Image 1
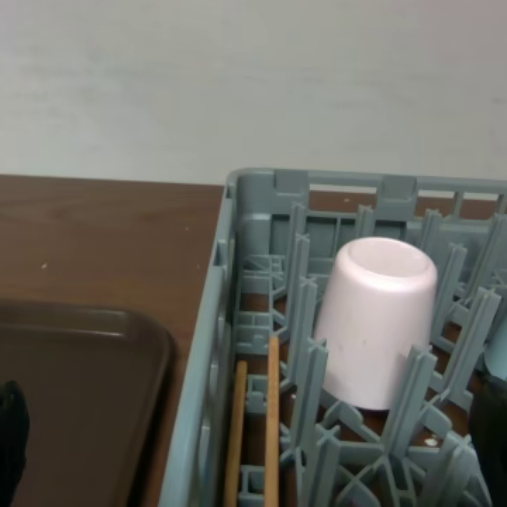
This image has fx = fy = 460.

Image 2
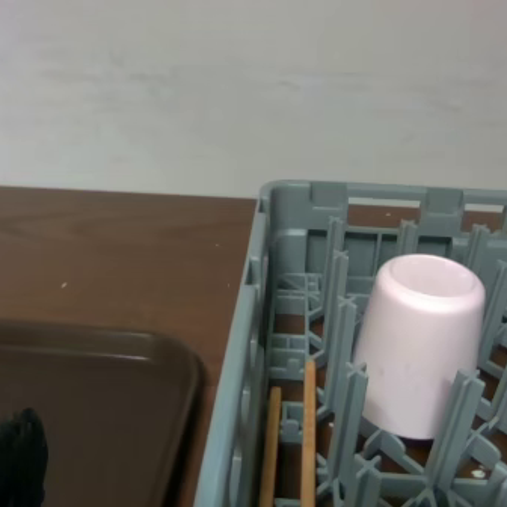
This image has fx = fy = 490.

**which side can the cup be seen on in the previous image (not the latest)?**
Right

